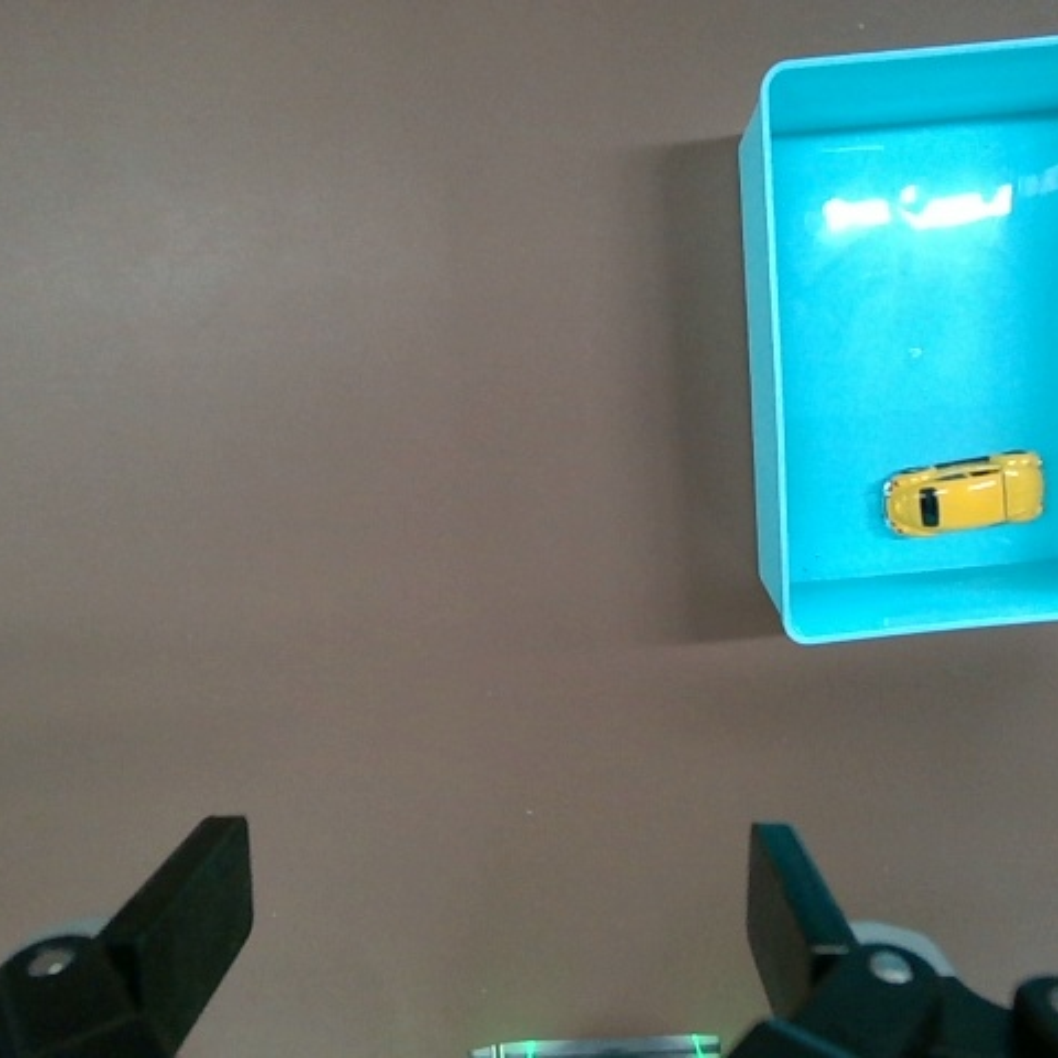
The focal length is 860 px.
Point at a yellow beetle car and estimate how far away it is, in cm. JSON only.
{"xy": [986, 490], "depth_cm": 55.7}
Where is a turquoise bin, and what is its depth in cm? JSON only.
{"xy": [977, 214], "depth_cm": 55.7}
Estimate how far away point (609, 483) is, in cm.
58.5
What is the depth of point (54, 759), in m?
0.615
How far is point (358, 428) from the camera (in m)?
0.575
